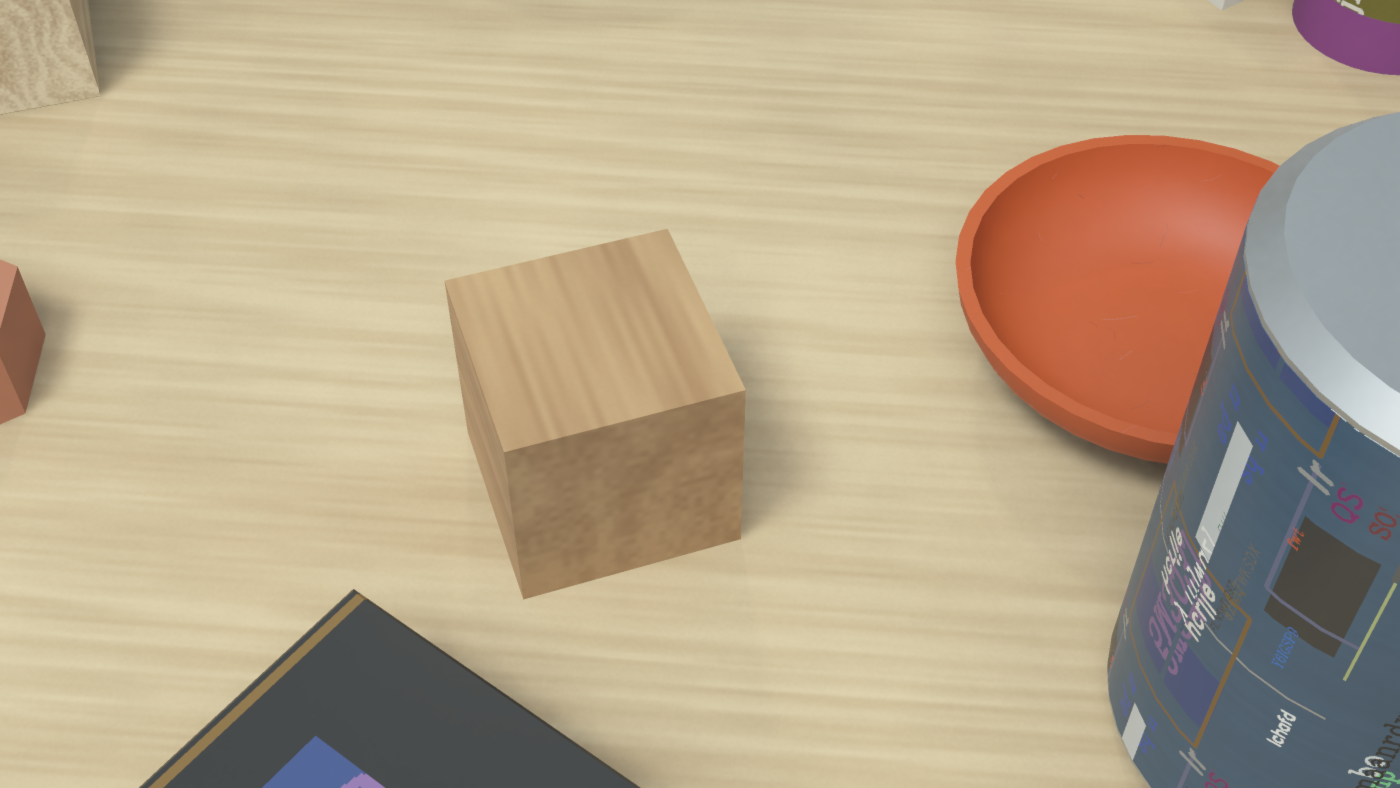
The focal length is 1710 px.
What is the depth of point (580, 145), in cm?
40.4
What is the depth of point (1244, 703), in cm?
25.3
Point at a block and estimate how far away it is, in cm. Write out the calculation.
Pixel: (599, 410)
Edges: (562, 253), (649, 564)
Size in the image = sqrt((649 - 562)^2 + (564 - 253)^2) = 323 px
Actual size: about 6.0 cm
Depth = focal length * actual size / size in the image = 1710 * 6.0 / 323 = 31.8 cm
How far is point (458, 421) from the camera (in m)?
0.347
